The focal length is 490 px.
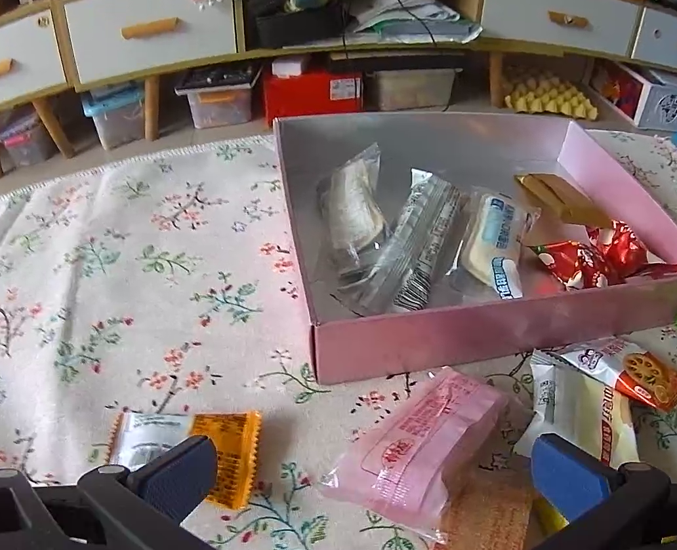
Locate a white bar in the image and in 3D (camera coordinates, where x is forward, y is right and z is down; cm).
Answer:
(595, 411), at (20.3, 12.2, 6.3)

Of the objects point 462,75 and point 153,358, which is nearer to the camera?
point 153,358

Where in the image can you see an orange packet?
(224, 450)

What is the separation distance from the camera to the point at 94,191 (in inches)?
13.97

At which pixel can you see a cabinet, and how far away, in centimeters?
(149,31), 87.6 centimeters

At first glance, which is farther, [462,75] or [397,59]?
[462,75]

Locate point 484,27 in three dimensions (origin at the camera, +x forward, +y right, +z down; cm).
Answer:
(99.9, 32.5, -58.6)

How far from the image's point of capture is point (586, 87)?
136.3cm

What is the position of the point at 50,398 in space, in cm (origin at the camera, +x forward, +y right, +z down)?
(22.2, -15.4, 6.1)

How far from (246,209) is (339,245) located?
0.317ft

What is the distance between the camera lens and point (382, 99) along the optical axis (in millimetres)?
1132

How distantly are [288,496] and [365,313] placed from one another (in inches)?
3.68

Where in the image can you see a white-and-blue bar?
[500,247]

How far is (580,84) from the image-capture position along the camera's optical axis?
137.9cm

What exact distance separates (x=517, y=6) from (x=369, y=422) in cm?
110.0

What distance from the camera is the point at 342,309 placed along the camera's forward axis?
9.29 inches

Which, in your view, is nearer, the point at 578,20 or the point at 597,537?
the point at 597,537

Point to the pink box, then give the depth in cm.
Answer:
(510, 332), 22.7 cm

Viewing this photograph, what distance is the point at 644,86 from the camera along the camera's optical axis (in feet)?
3.685

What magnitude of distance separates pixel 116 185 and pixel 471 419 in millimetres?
316

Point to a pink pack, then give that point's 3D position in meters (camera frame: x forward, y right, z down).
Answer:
(431,450), at (0.155, 0.031, 0.059)

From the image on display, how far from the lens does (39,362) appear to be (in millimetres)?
238

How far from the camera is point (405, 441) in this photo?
160 millimetres
